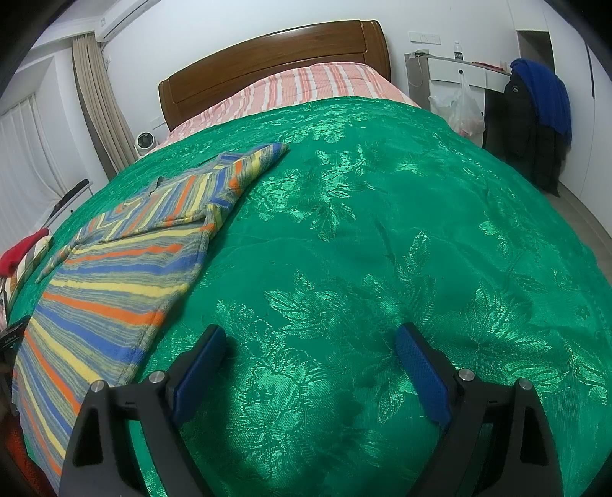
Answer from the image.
### Need depth of the spot at [260, 151] from the camera. In inches, please.
11.4 inches

### Estimate how far from the lens the spot at [412, 430] is. In inches, please.
2.8 inches

### Length of the straight line joining the spot at [345, 336] and the spot at [412, 430], in inches?
2.2 inches

### Between the spot at [442, 145] and the spot at [345, 336], which is further from where the shot was taken?
The spot at [442, 145]

### How far does the camera sit from the spot at [143, 250], in inches?
8.0 inches

### So how far away from us is the spot at [161, 269] in this picture, in inches?
6.7 inches

### What distance is the spot at [152, 333] from the camera at, in inches?
4.7 inches

